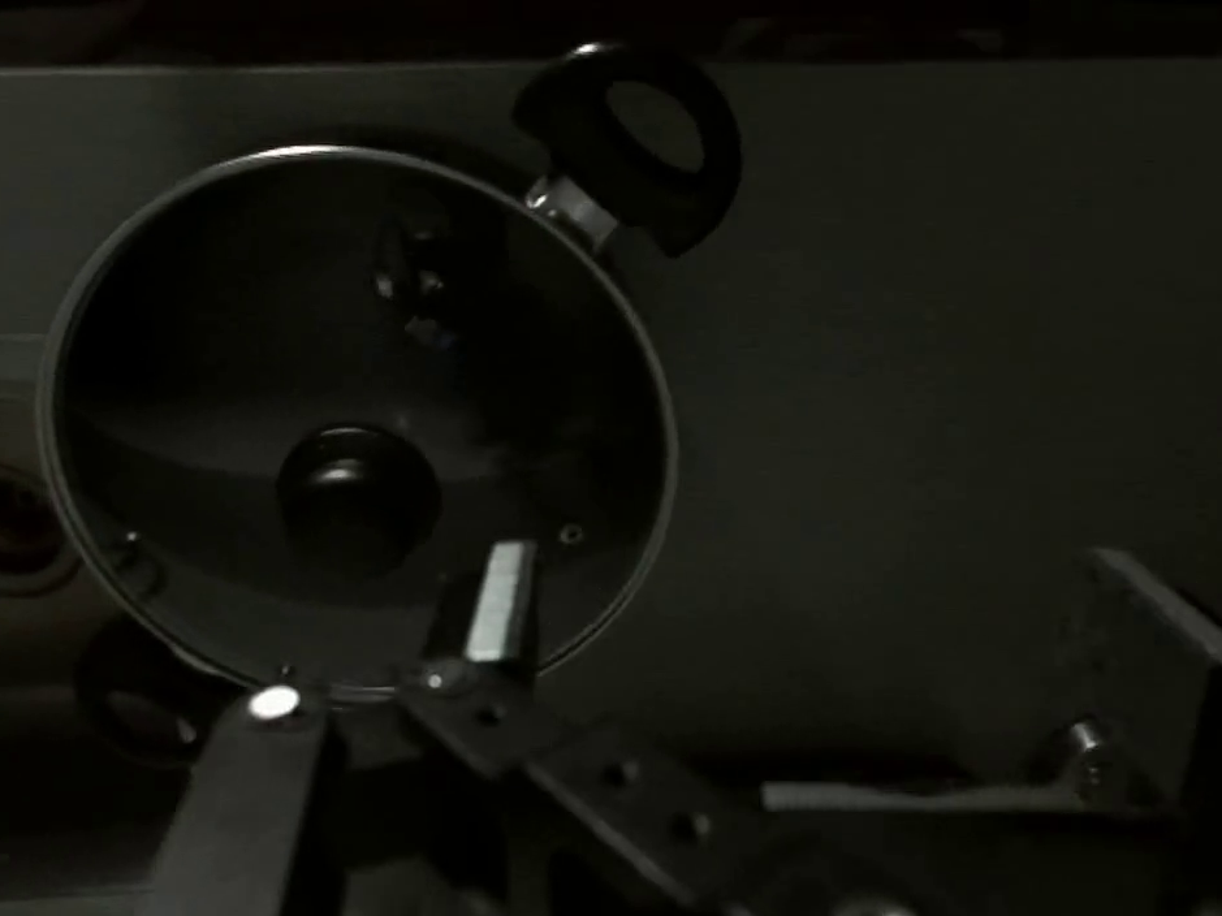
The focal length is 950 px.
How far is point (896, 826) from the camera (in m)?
0.095
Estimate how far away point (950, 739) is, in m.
0.625
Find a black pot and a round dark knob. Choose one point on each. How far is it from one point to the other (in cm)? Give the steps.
Black pot: pixel (355, 394), depth ~ 47.3 cm
Round dark knob: pixel (355, 476), depth ~ 33.8 cm
Difference across the image ~ 5.5 cm
Depth difference = 47.3 - 33.8 = 13.5 cm
Straight-line distance = sqrt(difference across the image**2 + depth difference**2) = sqrt(5.5**2 + 13.5**2) = 14.6 cm
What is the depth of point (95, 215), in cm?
43.2
